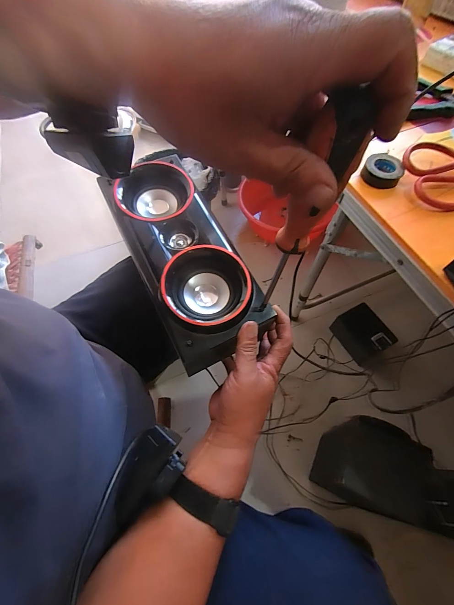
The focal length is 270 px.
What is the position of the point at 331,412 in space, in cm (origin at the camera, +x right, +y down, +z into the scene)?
(28.0, 29.5, 72.5)

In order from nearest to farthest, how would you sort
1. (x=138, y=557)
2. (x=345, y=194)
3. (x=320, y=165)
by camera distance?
(x=320, y=165), (x=138, y=557), (x=345, y=194)

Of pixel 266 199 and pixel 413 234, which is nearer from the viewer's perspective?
pixel 413 234

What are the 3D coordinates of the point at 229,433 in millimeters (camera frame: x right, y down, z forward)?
(3, 131, 270)

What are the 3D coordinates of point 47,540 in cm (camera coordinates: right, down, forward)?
(-10.4, 13.8, 15.7)

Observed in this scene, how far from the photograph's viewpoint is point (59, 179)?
134.7cm

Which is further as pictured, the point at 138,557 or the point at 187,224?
the point at 187,224

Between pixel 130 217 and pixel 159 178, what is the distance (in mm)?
85

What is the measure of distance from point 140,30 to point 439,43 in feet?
2.235

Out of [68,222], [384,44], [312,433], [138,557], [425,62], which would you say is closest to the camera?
[384,44]

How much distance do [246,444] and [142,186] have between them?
34.7 cm

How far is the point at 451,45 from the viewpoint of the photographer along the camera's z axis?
0.498 meters

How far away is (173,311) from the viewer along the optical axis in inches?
11.27

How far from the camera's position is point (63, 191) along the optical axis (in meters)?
1.343

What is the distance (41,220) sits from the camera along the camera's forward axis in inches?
49.26

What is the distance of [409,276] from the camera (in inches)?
13.88

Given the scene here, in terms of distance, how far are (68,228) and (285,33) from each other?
140.1cm

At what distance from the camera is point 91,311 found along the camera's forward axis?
408 millimetres

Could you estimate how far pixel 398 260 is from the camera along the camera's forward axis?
0.360 metres

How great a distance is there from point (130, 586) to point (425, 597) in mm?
715

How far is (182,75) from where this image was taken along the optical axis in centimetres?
14.0

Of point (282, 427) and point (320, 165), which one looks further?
point (282, 427)

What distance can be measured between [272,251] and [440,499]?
807mm
